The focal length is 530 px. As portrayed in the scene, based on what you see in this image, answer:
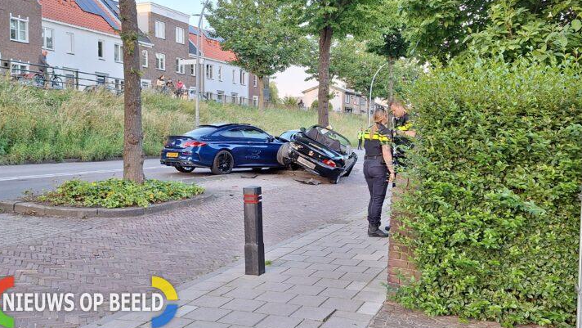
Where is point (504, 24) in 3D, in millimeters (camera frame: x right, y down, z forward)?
(2041, -1327, 5075)

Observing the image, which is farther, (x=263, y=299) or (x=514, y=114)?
(x=263, y=299)

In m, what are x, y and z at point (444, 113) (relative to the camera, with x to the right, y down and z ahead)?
(1.13, -0.37, 3.92)

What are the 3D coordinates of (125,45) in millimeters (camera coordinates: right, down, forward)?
(-2835, -2030, 9106)

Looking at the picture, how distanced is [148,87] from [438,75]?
29.5 m

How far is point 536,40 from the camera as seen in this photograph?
4857mm

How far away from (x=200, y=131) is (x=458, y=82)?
38.7 feet

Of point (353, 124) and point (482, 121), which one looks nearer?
point (482, 121)

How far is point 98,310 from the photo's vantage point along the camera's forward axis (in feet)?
14.1

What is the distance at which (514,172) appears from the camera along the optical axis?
148 inches

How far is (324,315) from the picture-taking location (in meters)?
4.13

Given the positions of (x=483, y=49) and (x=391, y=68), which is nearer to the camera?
(x=483, y=49)

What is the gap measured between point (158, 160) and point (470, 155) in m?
19.0

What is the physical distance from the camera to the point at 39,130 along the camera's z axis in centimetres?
1976

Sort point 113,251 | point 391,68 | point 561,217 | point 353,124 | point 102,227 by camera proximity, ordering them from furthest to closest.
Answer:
point 353,124 > point 391,68 > point 102,227 > point 113,251 > point 561,217

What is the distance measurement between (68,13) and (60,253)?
39.5 metres

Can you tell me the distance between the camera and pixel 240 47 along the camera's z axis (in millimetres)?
39766

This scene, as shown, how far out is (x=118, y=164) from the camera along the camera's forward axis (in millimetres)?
19375

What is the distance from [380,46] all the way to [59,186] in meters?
13.0

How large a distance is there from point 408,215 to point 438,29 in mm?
2643

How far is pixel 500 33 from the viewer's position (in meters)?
5.09

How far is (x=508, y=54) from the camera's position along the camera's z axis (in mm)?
4998

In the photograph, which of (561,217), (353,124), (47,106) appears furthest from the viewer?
(353,124)
